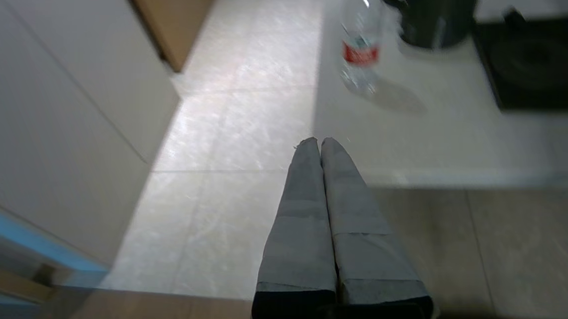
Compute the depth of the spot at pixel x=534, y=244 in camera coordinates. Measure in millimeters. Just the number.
1170
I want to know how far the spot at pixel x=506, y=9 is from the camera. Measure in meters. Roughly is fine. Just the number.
0.68
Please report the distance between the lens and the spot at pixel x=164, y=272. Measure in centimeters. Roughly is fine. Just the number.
137
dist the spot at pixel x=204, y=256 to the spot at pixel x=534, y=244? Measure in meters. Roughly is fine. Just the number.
1.29
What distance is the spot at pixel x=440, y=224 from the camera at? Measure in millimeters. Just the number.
1283
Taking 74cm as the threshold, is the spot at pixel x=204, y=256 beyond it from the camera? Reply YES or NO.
YES.
